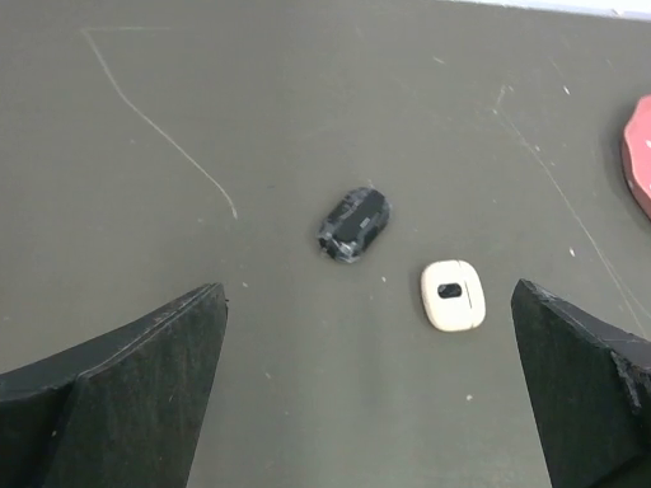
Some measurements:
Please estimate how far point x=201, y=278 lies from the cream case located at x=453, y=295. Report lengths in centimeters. 18.5
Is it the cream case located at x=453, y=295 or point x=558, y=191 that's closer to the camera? cream case located at x=453, y=295
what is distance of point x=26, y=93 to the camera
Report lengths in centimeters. 42.9
